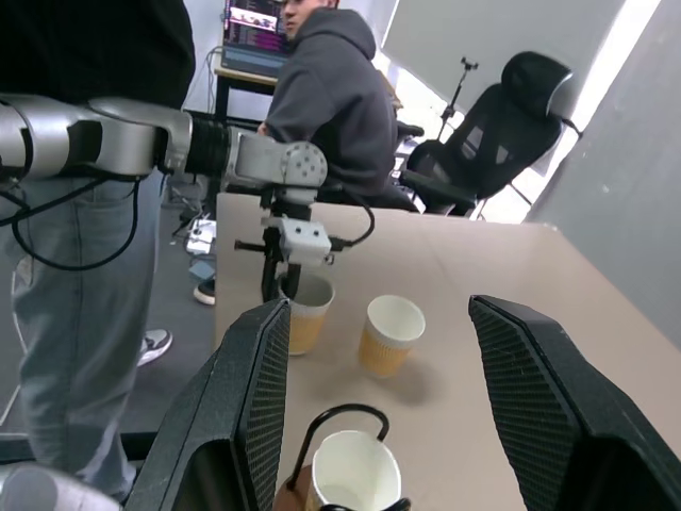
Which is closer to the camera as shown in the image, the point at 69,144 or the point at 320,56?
the point at 69,144

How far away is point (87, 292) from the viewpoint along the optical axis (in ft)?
2.076

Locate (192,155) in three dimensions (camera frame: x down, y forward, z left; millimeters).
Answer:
(-99, 411, 142)

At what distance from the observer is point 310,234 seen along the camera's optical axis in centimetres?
42.4

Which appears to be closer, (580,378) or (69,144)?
(580,378)

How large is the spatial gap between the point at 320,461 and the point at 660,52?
1.132m

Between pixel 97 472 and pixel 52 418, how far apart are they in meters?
0.185

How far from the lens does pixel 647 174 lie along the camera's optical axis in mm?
923

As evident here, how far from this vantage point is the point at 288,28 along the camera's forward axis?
112.8 centimetres

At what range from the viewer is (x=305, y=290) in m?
0.506

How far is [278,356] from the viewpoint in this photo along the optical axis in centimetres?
8.7

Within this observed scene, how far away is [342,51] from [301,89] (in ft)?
0.450

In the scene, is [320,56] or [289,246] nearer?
[289,246]

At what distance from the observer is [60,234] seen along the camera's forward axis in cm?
56.6

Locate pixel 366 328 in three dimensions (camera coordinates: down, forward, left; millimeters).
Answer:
(84, 489, -35)

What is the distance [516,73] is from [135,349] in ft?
4.144

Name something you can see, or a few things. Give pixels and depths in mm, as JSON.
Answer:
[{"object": "grey hoodie", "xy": [325, 106], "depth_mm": 1004}]

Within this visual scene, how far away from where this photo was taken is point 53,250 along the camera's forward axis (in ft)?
1.896
